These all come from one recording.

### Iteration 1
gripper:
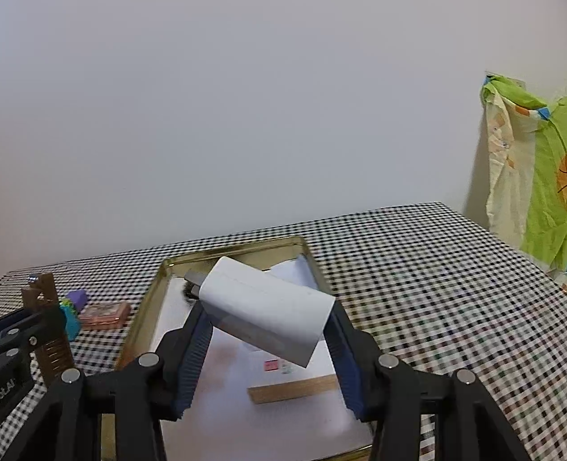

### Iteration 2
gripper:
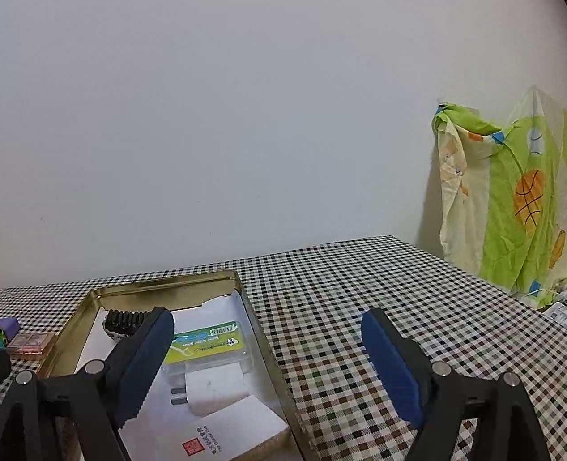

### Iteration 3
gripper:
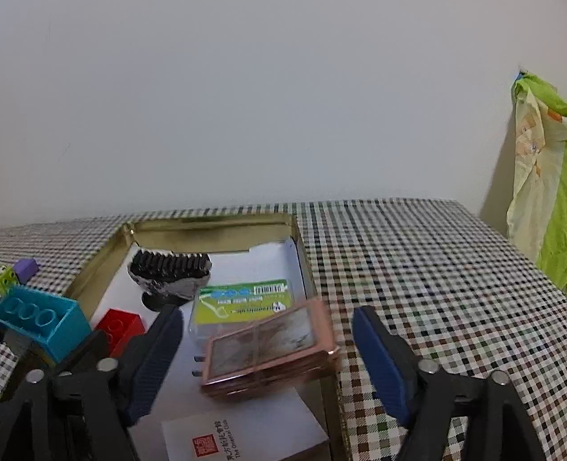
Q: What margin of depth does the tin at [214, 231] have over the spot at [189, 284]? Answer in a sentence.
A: The extra depth of the tin at [214, 231] over the spot at [189, 284] is 7.7 centimeters.
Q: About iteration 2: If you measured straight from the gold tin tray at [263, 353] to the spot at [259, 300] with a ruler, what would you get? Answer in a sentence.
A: The distance from the gold tin tray at [263, 353] to the spot at [259, 300] is 15.4 centimeters.
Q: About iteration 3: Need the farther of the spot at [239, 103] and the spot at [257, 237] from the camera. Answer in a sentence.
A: Of the spot at [239, 103] and the spot at [257, 237], the one sitting further away is the spot at [239, 103].
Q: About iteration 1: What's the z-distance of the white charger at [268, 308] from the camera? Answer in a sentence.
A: The photo places the white charger at [268, 308] at a depth of 10.1 centimeters.
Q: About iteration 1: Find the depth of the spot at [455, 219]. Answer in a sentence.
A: Along the camera's viewing axis, the spot at [455, 219] is 44.4 centimeters out.
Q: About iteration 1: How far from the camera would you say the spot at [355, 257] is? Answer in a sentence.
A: The camera is separated from the spot at [355, 257] by 38.6 centimeters.
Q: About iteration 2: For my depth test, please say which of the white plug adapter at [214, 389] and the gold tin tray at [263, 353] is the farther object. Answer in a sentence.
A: As for the white plug adapter at [214, 389] and the gold tin tray at [263, 353], the farther away is the gold tin tray.
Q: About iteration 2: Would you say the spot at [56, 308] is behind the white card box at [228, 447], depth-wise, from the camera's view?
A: Yes
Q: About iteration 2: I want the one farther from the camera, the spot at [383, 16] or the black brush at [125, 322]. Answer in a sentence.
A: Between the spot at [383, 16] and the black brush at [125, 322], the more distant from the lens is the spot at [383, 16].
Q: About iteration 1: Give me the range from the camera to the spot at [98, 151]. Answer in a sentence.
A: The depth of the spot at [98, 151] is 44.0 centimeters.
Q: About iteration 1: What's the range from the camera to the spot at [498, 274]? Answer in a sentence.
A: In camera coordinates, the spot at [498, 274] has a depth of 29.0 centimeters.
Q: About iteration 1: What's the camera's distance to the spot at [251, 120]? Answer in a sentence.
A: From the lens, the spot at [251, 120] is about 44.5 centimeters away.
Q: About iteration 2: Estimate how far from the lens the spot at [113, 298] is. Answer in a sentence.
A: Along the camera's viewing axis, the spot at [113, 298] is 30.0 centimeters out.
